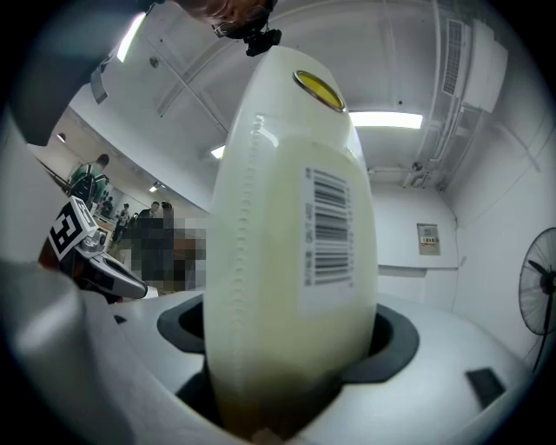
[request] Is the distance from the camera to the surface at <397, 275> smaller than the distance from the camera to the surface at <192, 179>? (yes/no)
[reply] yes
[request] If I'm looking through this camera, how far away is the surface at <377, 239>? Tell me briefly.
[reply] The depth is 1.89 m.
[request] Estimate how far from the lens the surface at <220, 117> is. Tell me briefly.
[reply] Estimated at 1.90 m.
[request] In this image, is the surface at <195, 181> over 5 m away from the camera? (yes/no)
[reply] no
[request] Length of the straight line joining the surface at <194, 112> and the surface at <397, 275>? Tell me briefly.
[reply] I get 4.68 m.
[request] How far apart, point to point, are the surface at <196, 136> and the surface at <377, 239>? Tell me briefly.
[reply] Best guess: 4.25 m.
[request] Which is the closer of the two, the surface at <196, 136> or the surface at <194, 112>? Tell me briefly.
[reply] It's the surface at <194, 112>.
